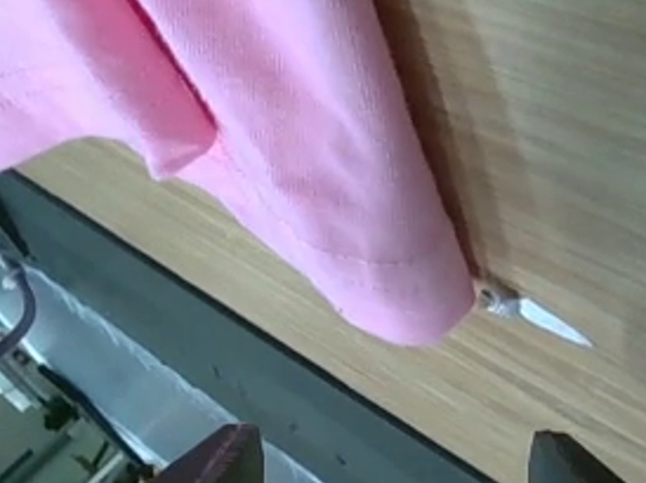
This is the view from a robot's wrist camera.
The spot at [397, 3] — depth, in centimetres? About 13.3 centimetres.
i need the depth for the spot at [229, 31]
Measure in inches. About 5.8 inches.
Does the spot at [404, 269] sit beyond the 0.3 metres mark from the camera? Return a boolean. False
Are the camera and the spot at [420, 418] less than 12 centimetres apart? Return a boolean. False
